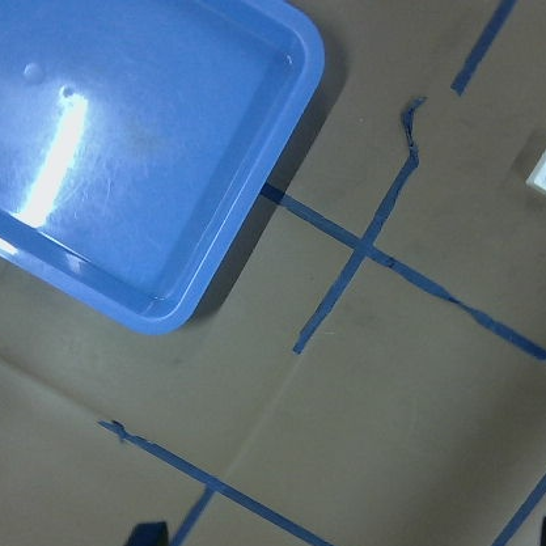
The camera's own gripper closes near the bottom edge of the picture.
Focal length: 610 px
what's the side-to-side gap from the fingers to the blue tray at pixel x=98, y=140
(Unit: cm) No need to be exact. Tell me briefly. 17cm to the left, more or less.
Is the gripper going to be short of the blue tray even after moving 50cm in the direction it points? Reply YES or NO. NO.
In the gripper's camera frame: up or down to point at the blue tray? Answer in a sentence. It has to go up to point at the blue tray.
